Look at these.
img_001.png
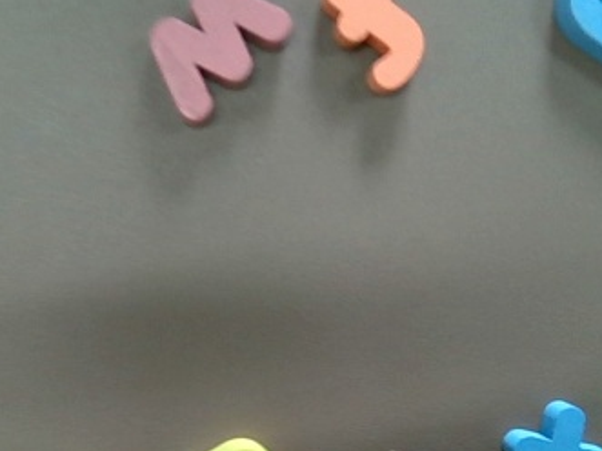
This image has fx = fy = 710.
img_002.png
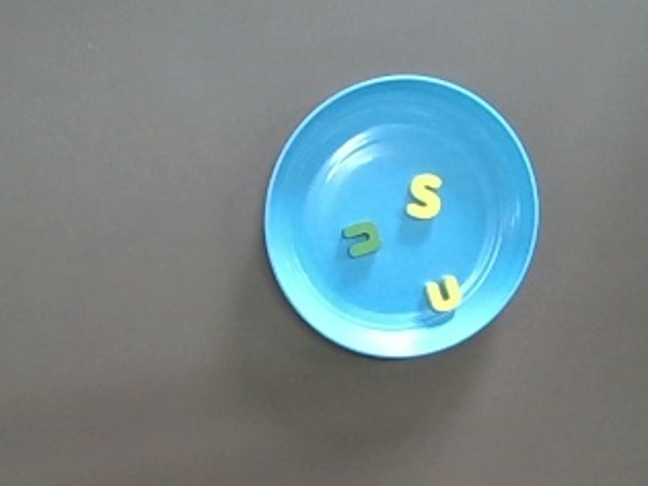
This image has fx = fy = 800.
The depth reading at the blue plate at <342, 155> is 59 centimetres.
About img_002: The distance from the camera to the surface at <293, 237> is 58 centimetres.
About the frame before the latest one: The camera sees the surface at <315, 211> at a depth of 19 centimetres.
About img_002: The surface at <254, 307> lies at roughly 59 centimetres from the camera.
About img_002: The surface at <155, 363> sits 57 centimetres from the camera.
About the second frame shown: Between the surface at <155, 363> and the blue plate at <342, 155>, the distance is 20 centimetres.
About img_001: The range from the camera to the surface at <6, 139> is 17 centimetres.
